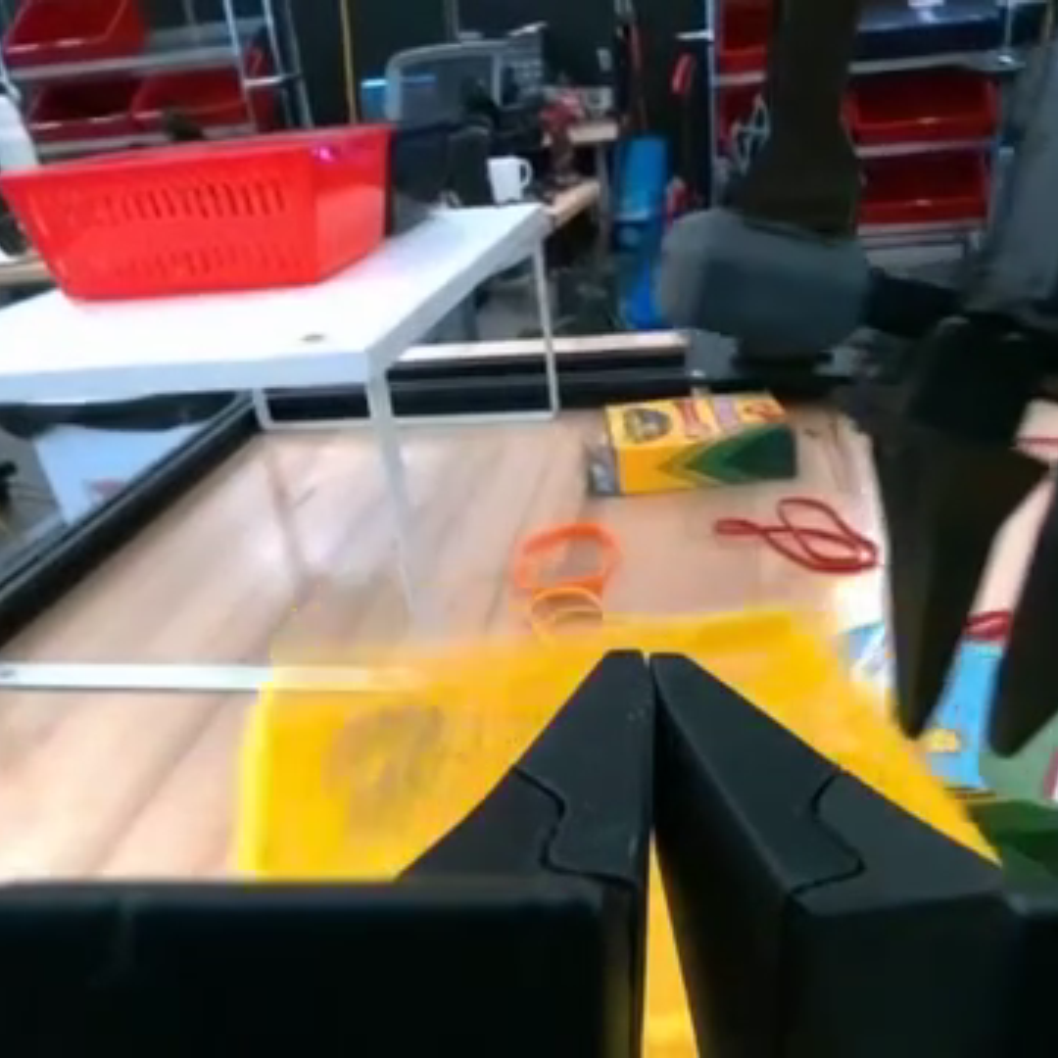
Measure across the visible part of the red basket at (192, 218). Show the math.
Physical size: about 16.0 cm
Opposite edges: (30, 235), (387, 199)
Apparent size = sqrt((387 - 30)^2 + (235 - 199)^2) = 359 px
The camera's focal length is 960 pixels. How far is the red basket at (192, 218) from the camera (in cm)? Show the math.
Distance from the camera = focal length * physical size / apparent size = 960 * 16.0 / 359 = 42.8 cm
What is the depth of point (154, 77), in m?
3.899
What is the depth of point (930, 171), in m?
3.459
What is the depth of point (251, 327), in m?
0.348
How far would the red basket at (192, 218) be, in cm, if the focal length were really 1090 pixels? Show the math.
Distance from the camera = focal length * physical size / apparent size = 1090 * 16.0 / 359 = 48.6 cm
